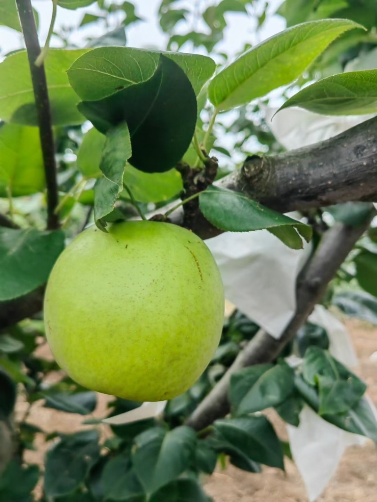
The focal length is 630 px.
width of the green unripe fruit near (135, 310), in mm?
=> Roughly 80mm.
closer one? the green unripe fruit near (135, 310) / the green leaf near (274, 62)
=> The green unripe fruit.
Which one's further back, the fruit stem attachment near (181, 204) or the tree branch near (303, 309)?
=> The tree branch.
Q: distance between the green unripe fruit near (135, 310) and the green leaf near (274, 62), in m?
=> Roughly 0.139m.
